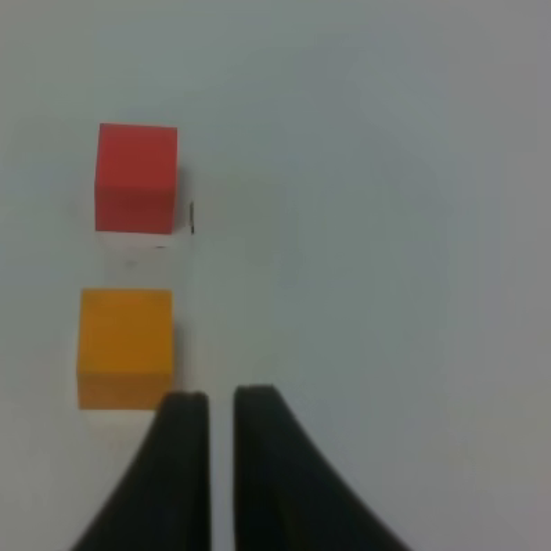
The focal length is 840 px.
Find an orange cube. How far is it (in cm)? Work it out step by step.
Pixel: (125, 332)
Opposite edges: (125, 290), (125, 409)
Size in the image = 409 - 290 = 119 px
Physical size ≈ 5.2 cm
Distance from the camera = focal length * physical size / size in the image = 840 * 5.2 / 119 = 36.7 cm
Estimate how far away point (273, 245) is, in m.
0.440
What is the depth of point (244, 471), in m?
0.096
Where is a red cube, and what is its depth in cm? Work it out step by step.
Pixel: (134, 187)
Opposite edges: (132, 231), (139, 126)
Size in the image = sqrt((139 - 132)^2 + (231 - 126)^2) = 105 px
Physical size ≈ 5.4 cm
Distance from the camera = focal length * physical size / size in the image = 840 * 5.4 / 105 = 43.2 cm
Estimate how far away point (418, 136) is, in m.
0.497
